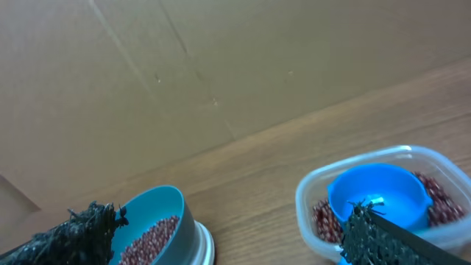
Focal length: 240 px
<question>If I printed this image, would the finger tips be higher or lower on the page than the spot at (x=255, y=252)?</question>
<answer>higher</answer>
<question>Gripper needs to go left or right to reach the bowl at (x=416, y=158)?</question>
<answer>right</answer>
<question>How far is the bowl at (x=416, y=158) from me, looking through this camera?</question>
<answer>263 mm</answer>
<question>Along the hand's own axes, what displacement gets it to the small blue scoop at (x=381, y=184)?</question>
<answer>right: 168 mm / down: 97 mm / forward: 151 mm</answer>
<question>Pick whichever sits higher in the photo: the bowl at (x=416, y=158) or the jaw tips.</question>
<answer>the bowl at (x=416, y=158)</answer>
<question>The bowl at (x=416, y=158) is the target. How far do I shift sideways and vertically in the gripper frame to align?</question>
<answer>right: 202 mm / down: 66 mm</answer>
